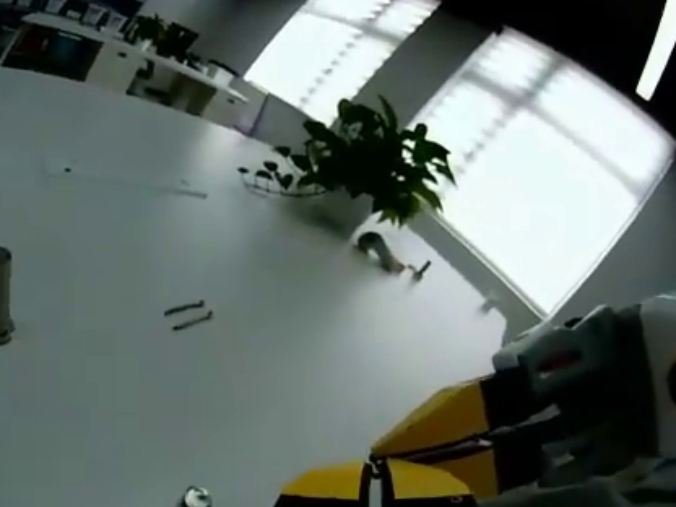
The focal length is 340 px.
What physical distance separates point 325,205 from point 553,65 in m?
2.54

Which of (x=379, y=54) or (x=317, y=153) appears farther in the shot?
(x=379, y=54)

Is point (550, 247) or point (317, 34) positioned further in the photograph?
point (317, 34)

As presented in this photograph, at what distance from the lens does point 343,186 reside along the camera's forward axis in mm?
796

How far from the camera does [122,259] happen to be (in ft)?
0.99

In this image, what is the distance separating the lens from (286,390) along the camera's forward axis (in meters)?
0.30

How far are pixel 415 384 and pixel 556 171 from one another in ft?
7.59

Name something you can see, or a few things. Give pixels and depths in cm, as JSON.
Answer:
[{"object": "potted plant", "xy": [363, 160], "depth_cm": 85.0}]

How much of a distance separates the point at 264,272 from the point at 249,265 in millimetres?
23

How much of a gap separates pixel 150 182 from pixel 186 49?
11.176ft

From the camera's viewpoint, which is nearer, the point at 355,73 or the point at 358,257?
the point at 358,257

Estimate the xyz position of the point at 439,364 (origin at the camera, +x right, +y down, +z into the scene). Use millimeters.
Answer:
(185, 201, 585)

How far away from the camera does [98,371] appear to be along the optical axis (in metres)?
0.19

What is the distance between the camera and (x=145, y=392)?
0.20m

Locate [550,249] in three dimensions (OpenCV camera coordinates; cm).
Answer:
(146.2, -7.9, 207.5)

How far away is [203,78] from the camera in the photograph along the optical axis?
274.8 cm

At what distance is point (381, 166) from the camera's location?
857mm

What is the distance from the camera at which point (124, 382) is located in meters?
0.20
